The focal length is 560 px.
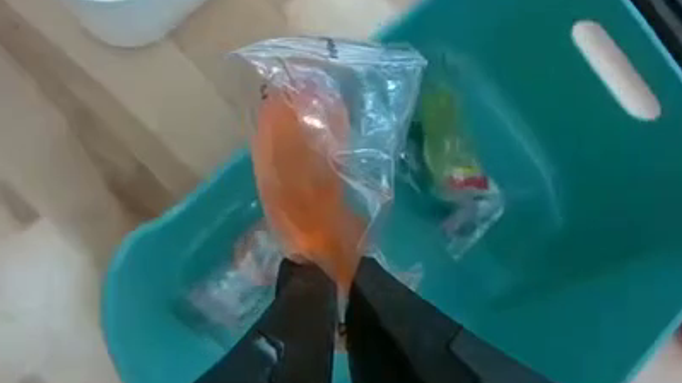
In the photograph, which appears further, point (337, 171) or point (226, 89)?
point (226, 89)

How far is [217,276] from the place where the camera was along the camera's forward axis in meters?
0.23

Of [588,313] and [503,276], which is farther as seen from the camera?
[503,276]

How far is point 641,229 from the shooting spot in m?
0.24

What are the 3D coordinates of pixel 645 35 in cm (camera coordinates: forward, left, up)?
(20.3, -10.6, 5.5)

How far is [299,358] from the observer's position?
0.07 meters

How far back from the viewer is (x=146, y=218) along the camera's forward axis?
227 millimetres

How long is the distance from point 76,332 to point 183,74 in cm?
11.6

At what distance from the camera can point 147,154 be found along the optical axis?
8.97 inches

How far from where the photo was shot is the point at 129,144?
0.23 metres

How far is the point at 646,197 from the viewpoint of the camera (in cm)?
23.4

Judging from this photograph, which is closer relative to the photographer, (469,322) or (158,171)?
(158,171)

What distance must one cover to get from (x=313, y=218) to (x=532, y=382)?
2.17 inches

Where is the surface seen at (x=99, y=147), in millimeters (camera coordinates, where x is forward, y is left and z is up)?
(223, 100, 18)

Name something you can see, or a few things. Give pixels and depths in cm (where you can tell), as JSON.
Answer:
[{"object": "clear wrapper", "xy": [308, 170]}, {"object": "teal bin", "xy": [609, 231], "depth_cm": 24.8}]

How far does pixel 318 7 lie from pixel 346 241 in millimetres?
172

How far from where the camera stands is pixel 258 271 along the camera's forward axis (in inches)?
8.93

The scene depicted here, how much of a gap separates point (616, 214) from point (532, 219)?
0.119 ft
